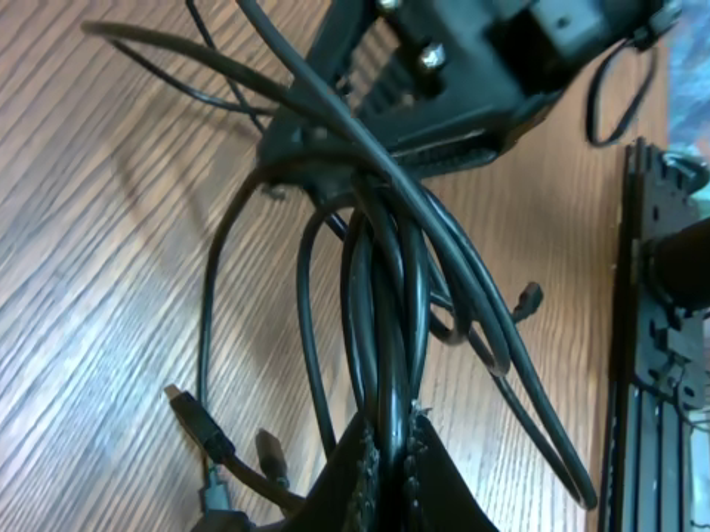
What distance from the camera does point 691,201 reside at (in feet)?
1.377

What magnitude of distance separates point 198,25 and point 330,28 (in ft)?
0.713

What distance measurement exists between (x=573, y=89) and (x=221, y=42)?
32.8cm

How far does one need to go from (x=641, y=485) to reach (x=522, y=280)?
0.156m

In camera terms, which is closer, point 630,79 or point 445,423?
point 445,423

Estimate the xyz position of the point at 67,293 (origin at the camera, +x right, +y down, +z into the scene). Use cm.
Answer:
(-13.9, 1.3, 24.6)

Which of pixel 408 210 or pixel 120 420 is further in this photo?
pixel 120 420

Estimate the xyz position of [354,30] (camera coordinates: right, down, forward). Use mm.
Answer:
(0, -72, 148)

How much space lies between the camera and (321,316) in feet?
0.936

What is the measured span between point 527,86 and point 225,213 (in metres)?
0.188

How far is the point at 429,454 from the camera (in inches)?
2.87

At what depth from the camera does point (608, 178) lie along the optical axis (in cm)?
42.5

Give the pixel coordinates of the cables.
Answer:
(370, 297)

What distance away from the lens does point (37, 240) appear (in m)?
0.251

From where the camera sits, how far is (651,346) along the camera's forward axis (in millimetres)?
332

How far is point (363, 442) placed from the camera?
7.8 centimetres

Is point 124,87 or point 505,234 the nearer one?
point 124,87

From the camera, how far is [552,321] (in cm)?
34.3
